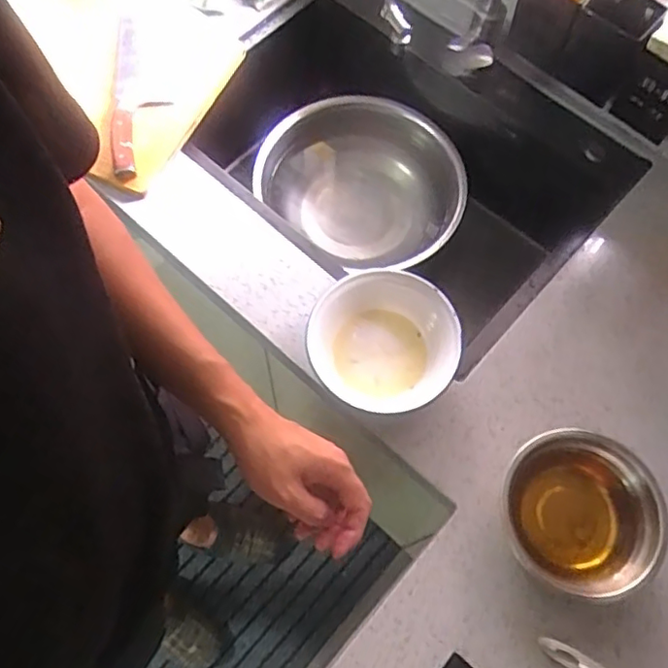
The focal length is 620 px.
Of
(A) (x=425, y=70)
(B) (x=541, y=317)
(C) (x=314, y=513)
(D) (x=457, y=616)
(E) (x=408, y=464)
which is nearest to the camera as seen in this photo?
(C) (x=314, y=513)

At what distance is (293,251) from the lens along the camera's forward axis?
80.4 cm

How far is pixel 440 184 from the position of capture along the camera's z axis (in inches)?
40.63

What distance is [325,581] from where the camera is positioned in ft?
4.35

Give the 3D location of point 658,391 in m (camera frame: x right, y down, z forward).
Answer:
(0.393, 0.070, 0.749)

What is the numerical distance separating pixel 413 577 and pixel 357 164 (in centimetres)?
70.0

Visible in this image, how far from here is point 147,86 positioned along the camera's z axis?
2.869ft

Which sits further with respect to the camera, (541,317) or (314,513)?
(541,317)

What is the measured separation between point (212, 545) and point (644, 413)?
93.3 centimetres

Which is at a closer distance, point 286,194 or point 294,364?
point 294,364

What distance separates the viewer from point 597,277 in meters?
0.81

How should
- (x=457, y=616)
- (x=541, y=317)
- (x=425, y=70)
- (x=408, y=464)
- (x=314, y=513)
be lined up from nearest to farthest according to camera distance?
(x=314, y=513), (x=457, y=616), (x=408, y=464), (x=541, y=317), (x=425, y=70)

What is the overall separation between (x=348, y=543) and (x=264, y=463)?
98 mm

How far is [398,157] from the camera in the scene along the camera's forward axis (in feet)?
3.44

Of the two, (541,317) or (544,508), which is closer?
(544,508)

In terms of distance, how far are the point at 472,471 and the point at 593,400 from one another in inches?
7.14

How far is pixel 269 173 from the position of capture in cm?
101.0

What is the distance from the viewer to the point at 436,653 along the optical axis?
2.062ft

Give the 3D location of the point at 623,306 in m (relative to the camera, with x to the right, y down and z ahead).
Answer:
(0.374, -0.036, 0.798)

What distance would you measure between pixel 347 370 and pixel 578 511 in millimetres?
302

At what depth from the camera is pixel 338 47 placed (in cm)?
104.4

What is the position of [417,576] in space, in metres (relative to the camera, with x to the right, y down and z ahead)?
(0.088, 0.258, 0.659)

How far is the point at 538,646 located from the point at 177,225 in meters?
0.66
